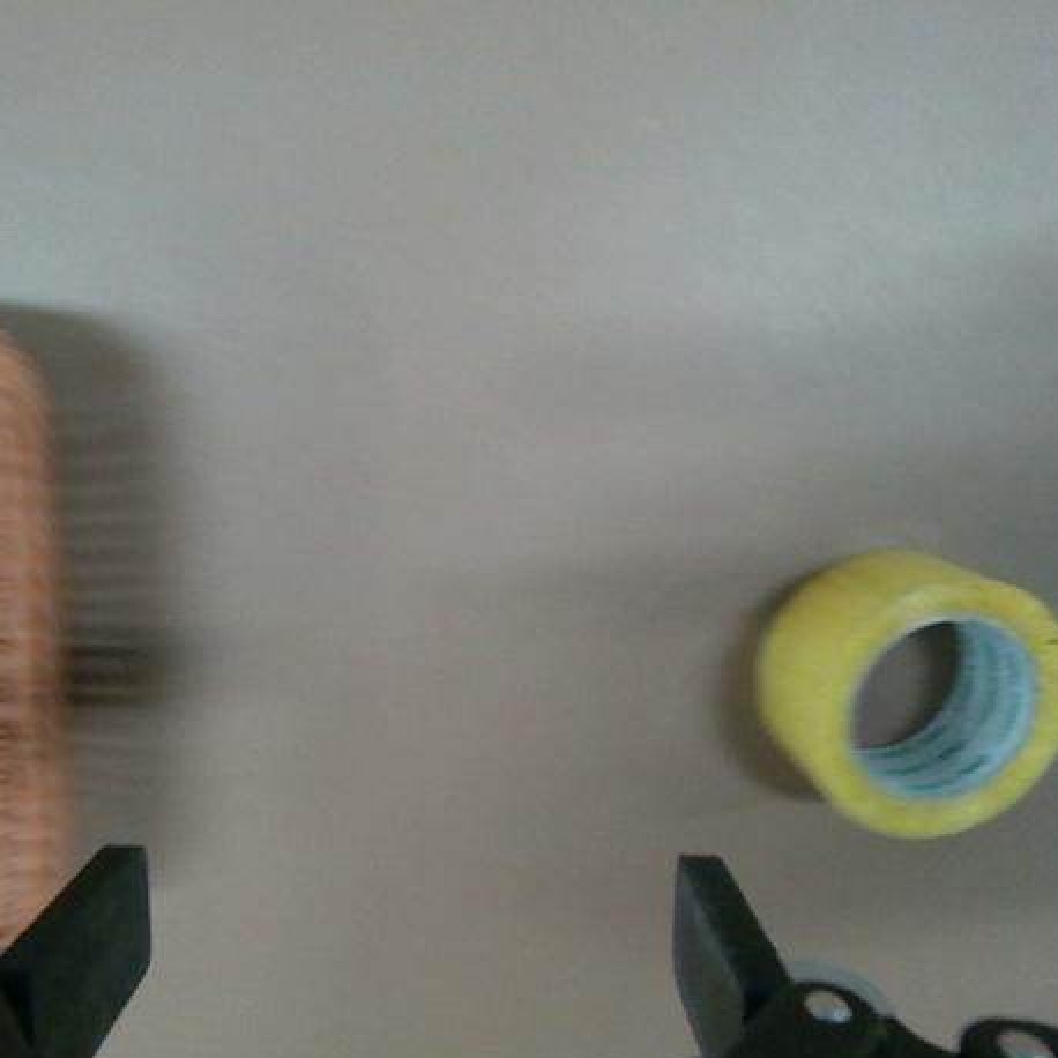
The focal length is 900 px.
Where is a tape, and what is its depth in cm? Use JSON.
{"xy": [999, 728], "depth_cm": 36.7}
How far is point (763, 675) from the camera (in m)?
0.382
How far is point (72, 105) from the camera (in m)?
0.316
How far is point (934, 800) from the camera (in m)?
0.361
